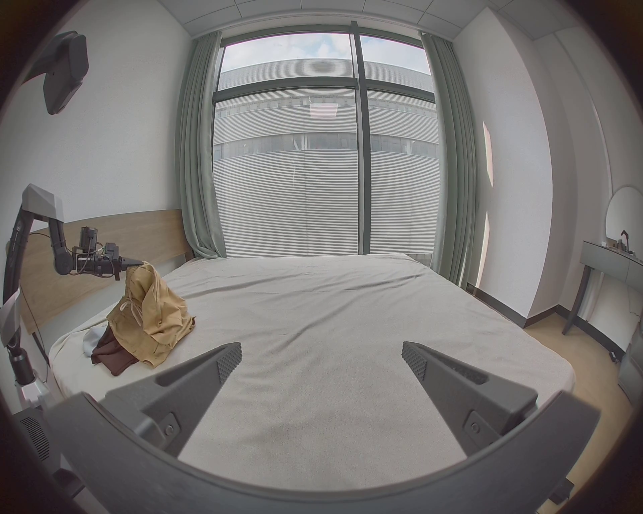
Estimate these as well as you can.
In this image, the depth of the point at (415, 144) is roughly one hundred thirty centimetres.
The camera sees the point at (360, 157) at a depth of one hundred thirty-six centimetres.
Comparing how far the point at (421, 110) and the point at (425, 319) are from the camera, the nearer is the point at (425, 319).
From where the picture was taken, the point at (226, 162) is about one hundred thirty-nine centimetres away.
